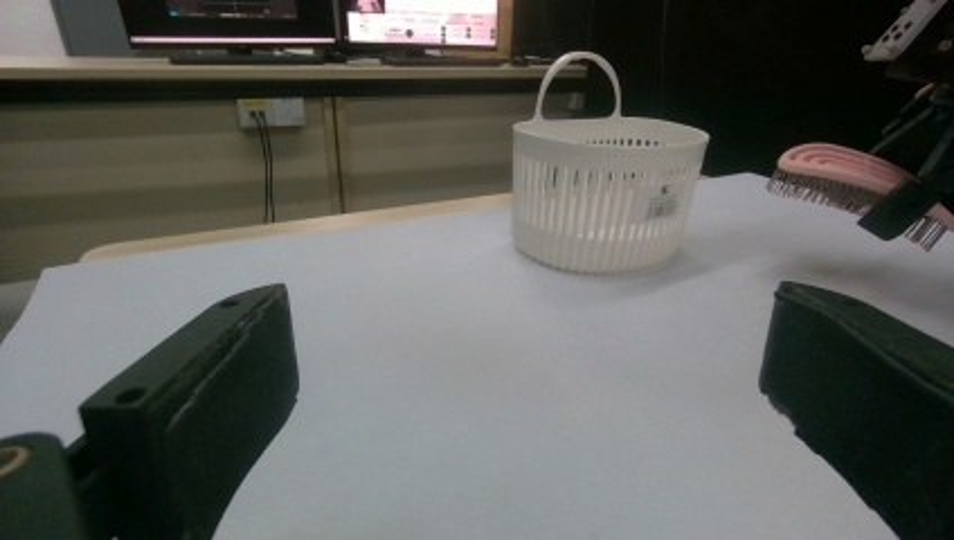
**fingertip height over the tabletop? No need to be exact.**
Roughly 12cm.

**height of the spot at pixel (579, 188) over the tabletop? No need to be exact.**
Roughly 7cm.

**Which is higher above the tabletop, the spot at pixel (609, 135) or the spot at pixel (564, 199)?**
The spot at pixel (609, 135).

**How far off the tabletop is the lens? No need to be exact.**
Roughly 17cm.

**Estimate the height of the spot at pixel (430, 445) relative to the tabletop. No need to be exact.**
Roughly 0cm.

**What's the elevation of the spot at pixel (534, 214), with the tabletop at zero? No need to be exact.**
Roughly 4cm.

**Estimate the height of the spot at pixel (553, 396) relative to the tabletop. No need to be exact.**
Roughly 0cm.

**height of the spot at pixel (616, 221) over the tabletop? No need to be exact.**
Roughly 5cm.

